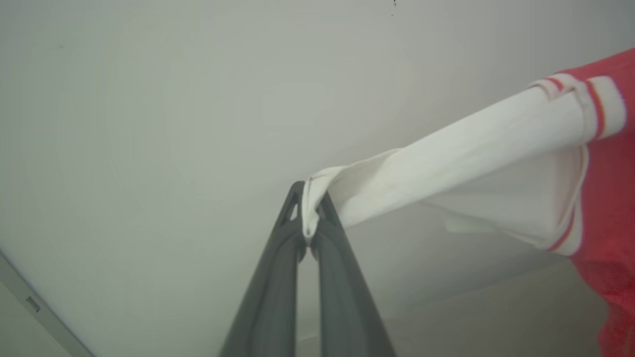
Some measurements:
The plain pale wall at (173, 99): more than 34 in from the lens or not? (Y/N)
N
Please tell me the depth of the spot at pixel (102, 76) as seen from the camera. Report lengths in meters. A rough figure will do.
0.36 m
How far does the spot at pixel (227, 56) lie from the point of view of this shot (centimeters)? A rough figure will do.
37 cm
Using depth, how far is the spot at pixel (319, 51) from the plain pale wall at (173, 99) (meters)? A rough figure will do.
0.24 m
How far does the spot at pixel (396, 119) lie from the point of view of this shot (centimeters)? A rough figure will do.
41 cm
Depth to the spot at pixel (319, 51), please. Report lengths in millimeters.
371 mm
